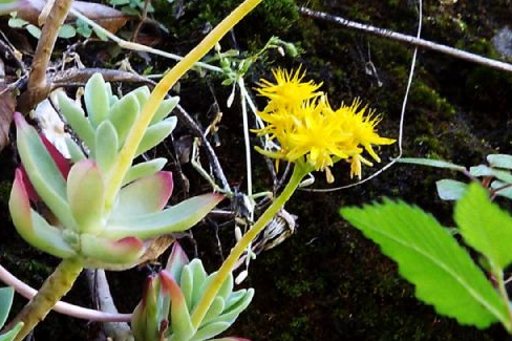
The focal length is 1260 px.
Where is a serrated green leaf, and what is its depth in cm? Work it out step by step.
Location: (430, 261)
Edges: (346, 208), (506, 321)
Apparent size = √((506 − 346)² + (321 − 208)²) = 196 px
True size ≈ 4.0 cm
Depth = focal length × true size / apparent size = 1260 × 4.0 / 196 = 25.7 cm
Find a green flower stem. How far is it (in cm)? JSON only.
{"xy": [201, 52], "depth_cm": 34.5}
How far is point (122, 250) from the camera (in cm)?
34.9
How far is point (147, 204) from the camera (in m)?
0.38
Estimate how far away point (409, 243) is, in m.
0.26
